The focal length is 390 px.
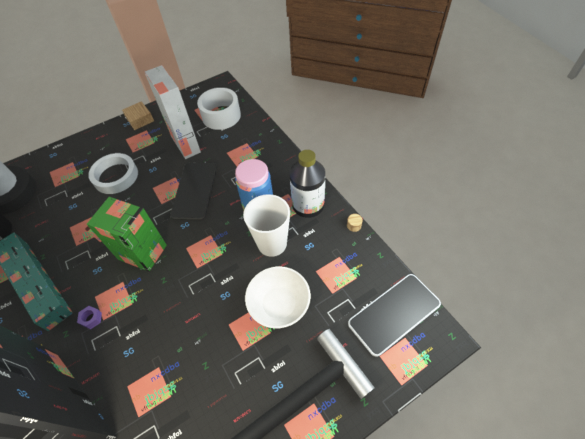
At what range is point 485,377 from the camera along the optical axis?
1.395 m

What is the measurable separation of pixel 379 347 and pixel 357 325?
4.8 centimetres

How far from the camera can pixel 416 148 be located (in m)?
2.031

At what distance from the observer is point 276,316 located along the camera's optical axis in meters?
0.664

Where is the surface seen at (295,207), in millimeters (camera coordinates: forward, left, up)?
(772, -5, 24)

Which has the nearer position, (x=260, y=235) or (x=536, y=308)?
(x=260, y=235)

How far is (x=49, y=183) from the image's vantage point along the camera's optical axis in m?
0.865

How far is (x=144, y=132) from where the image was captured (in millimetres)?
943

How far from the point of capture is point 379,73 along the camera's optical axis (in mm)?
2202

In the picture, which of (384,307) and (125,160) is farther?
(125,160)

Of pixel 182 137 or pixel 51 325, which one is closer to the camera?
pixel 51 325

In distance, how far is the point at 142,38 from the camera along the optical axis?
1.675m

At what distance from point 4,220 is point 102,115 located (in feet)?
5.699

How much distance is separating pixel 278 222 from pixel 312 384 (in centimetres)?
29.2

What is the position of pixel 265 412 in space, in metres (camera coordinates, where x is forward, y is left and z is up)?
(0.585, 0.040, -0.292)

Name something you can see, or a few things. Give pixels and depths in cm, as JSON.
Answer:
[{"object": "block", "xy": [137, 115], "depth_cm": 93.8}, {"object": "hammer", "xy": [312, 388], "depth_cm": 57.7}, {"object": "cup", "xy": [268, 219], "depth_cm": 73.2}, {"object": "box", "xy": [128, 233], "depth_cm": 63.7}]

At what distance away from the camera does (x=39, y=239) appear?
781 mm

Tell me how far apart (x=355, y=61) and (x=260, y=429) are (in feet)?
6.791
